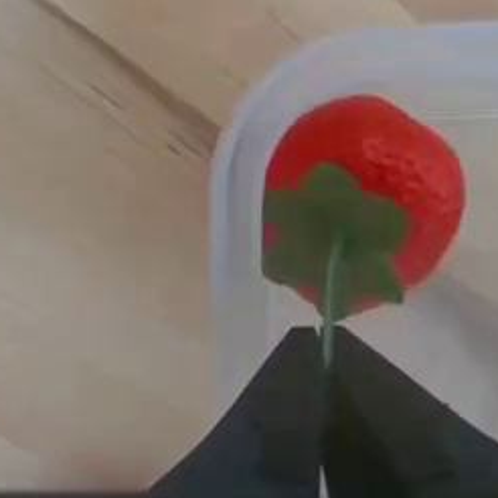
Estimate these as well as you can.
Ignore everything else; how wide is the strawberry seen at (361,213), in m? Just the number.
0.040

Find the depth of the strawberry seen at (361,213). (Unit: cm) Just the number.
11.8

